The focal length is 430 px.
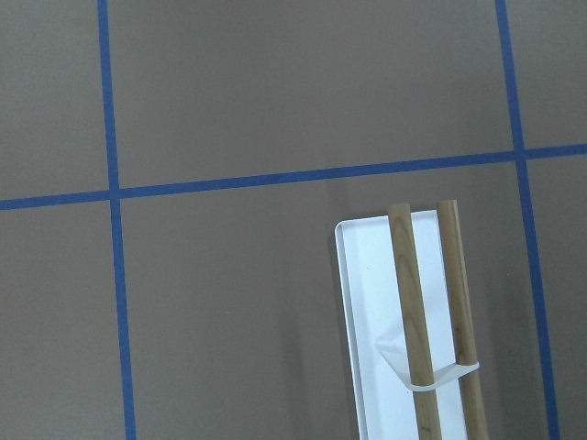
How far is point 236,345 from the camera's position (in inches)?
16.34

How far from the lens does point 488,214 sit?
414 millimetres

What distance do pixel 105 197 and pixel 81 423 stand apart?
22.3cm

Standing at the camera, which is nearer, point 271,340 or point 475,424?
point 475,424

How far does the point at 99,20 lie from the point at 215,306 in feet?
1.043

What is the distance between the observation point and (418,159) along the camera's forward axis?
419mm

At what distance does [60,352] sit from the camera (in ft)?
1.380

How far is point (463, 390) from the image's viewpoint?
30.5cm

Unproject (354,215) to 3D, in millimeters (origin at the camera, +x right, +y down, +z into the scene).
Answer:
(59, -6, 418)

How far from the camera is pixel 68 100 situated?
436 millimetres

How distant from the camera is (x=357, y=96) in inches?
16.73

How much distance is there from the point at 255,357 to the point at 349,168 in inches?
8.15

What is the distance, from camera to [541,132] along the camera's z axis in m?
0.416

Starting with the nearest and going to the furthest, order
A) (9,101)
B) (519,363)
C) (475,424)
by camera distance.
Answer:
(475,424)
(519,363)
(9,101)

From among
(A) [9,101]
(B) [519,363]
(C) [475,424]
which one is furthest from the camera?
(A) [9,101]

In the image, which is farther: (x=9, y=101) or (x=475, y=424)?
(x=9, y=101)

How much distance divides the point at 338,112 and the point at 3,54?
35.5 centimetres

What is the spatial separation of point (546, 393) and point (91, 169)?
494 mm

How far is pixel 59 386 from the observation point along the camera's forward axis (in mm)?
419

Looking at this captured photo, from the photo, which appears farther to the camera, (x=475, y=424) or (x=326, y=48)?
(x=326, y=48)

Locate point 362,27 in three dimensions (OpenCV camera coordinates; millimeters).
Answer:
(69, -197, 429)

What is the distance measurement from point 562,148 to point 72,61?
0.499 metres

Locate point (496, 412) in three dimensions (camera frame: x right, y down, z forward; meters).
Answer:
(0.191, 0.180, 0.402)
